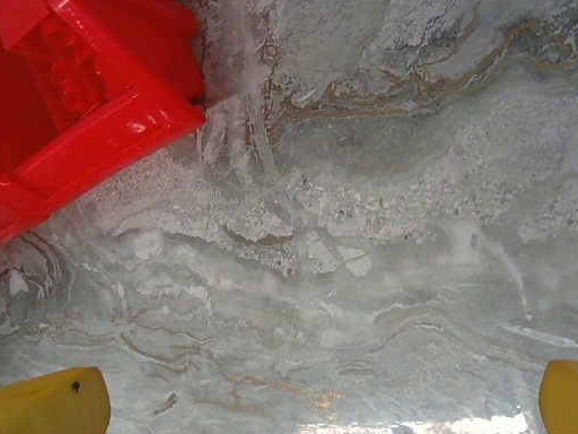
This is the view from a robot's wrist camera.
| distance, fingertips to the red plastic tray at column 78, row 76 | 8.2 in |
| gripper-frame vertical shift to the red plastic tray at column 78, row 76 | up 1.7 in |
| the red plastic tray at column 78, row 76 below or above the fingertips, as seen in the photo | above |
